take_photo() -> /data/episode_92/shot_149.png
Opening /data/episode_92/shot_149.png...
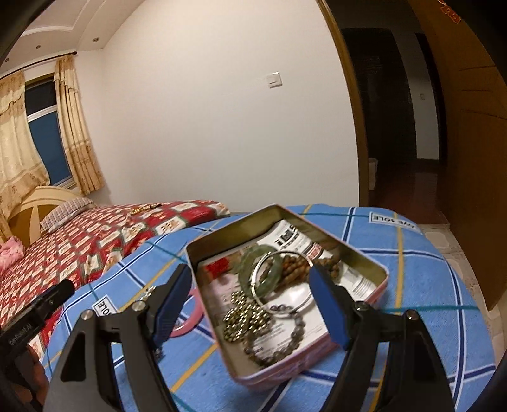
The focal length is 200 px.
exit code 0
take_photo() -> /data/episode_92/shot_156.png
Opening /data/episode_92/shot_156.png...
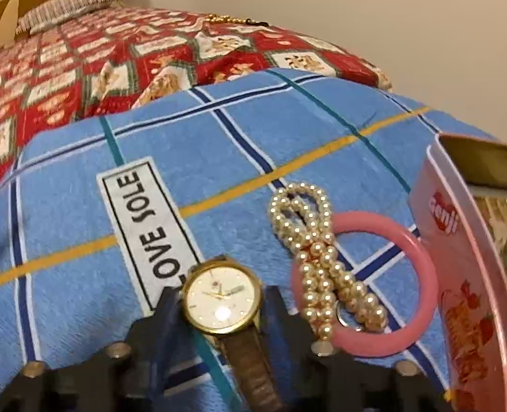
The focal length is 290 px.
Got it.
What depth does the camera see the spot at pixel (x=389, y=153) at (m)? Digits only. 0.19
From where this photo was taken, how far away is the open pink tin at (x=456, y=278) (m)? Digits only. 0.11
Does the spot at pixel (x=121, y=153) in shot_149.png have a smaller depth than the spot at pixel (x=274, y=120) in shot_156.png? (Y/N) N
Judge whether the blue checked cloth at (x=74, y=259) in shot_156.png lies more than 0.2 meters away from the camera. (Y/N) N
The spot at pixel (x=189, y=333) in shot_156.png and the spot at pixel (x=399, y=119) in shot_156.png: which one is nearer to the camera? spot at pixel (x=189, y=333) in shot_156.png
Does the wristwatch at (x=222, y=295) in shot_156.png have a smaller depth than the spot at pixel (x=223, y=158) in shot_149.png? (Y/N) Y
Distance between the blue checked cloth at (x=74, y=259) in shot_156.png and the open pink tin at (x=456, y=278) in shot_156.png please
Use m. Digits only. 0.19
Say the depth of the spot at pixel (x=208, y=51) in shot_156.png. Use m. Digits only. 0.33
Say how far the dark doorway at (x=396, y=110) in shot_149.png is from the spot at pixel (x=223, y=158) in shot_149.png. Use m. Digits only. 2.36
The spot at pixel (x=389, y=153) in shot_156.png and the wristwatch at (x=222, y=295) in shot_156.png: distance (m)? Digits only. 0.15
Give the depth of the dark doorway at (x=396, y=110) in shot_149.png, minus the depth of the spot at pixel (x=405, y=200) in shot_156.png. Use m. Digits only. 1.53
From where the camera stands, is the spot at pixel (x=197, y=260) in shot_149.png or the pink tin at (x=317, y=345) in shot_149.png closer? pink tin at (x=317, y=345) in shot_149.png
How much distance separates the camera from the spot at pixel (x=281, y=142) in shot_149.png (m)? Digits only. 1.18
